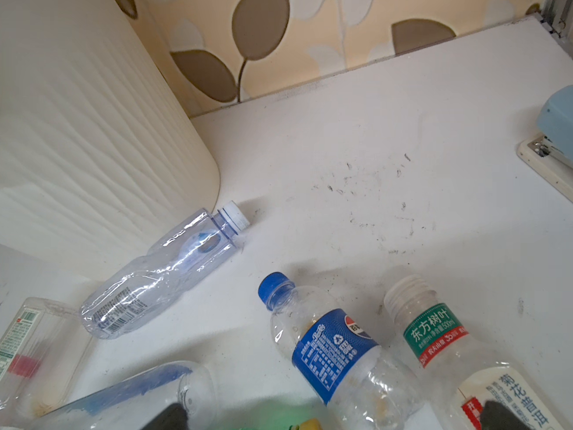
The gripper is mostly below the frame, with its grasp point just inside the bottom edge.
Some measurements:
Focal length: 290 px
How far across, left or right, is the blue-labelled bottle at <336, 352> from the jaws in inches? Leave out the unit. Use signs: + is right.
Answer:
+0.1
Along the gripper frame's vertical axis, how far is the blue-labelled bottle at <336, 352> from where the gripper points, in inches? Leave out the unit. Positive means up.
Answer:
-2.5
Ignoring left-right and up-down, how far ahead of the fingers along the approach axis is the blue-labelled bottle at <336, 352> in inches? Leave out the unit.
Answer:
3.8
